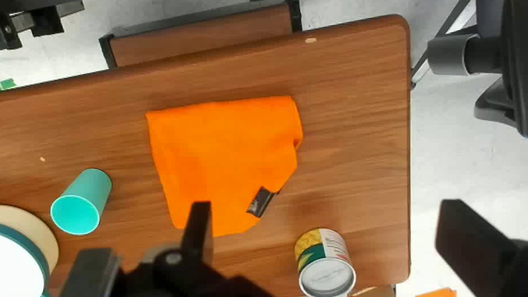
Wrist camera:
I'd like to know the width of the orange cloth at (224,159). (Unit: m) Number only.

0.157

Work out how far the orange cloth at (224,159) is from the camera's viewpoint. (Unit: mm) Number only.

461

